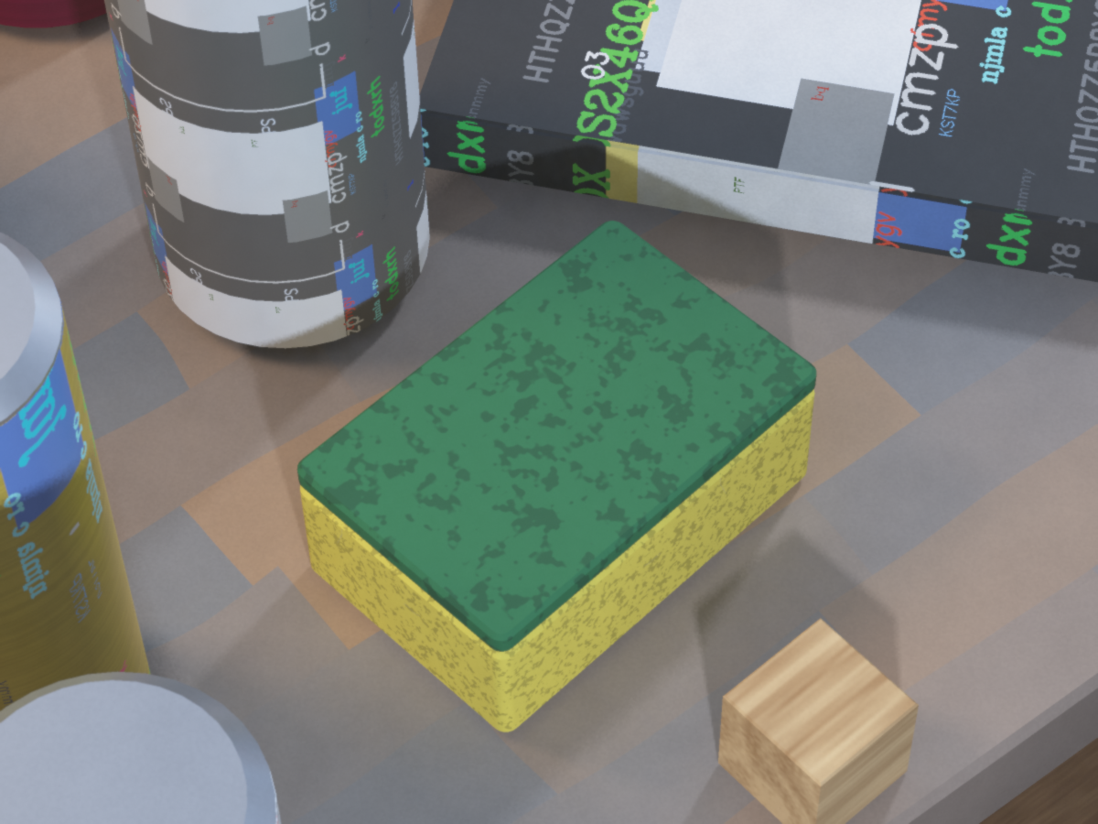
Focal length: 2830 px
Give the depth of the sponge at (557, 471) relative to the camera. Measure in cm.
58.5 centimetres.

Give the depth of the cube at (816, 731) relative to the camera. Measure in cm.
56.0 centimetres.

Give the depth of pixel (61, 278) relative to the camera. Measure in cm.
66.7 centimetres.

